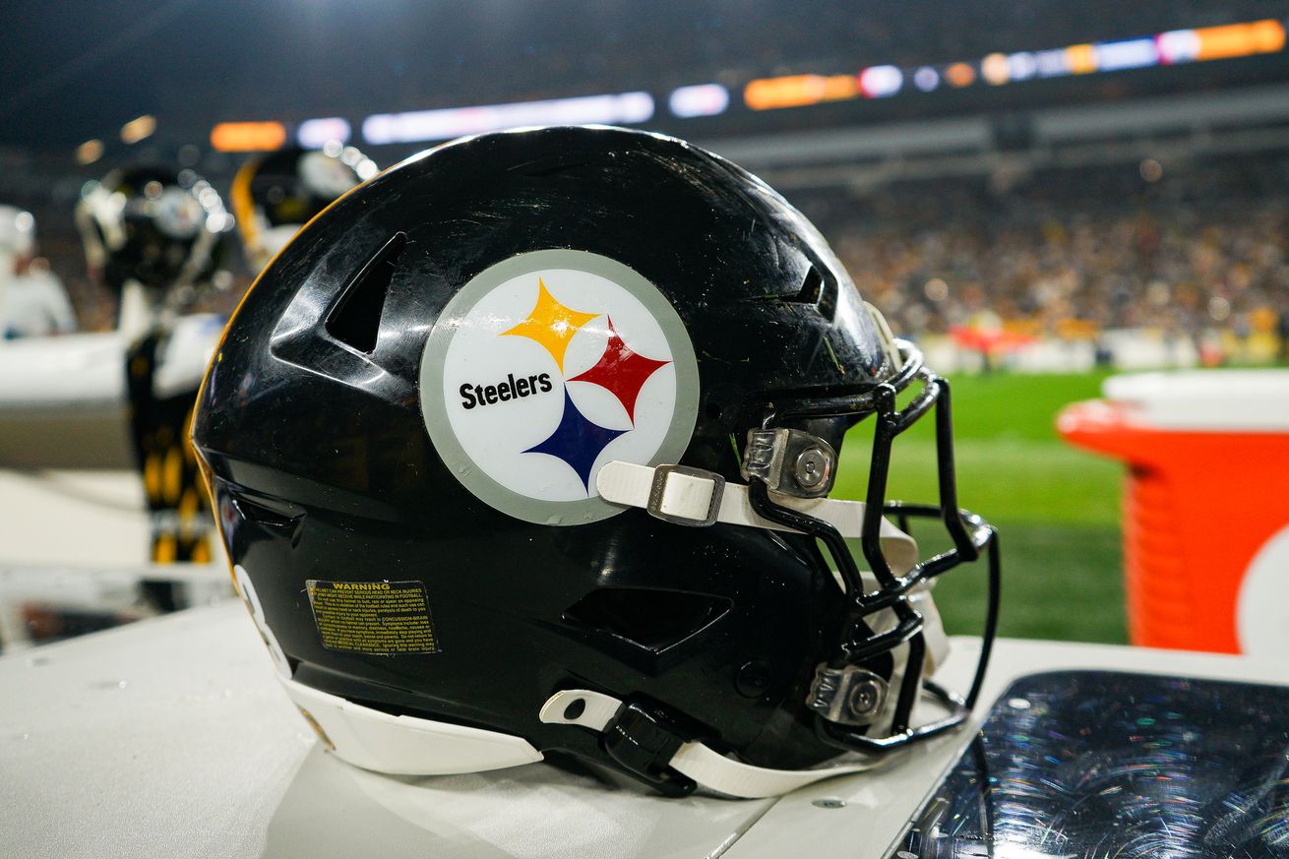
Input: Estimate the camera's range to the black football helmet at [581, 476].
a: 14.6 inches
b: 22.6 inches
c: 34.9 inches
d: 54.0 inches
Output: b
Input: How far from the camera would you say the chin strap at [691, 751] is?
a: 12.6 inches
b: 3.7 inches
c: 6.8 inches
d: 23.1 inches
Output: d
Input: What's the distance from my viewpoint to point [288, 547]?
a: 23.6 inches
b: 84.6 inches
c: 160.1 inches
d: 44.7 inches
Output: a
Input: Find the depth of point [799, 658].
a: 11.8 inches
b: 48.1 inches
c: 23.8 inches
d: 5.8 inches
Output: c
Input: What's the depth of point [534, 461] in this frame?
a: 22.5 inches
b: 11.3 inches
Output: a
